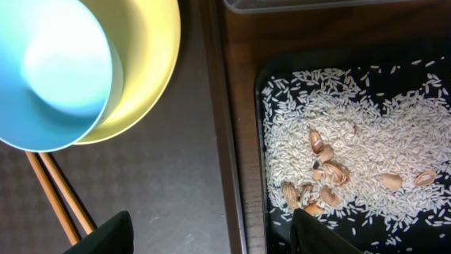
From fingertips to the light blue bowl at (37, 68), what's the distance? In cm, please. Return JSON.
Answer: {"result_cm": 23.1}
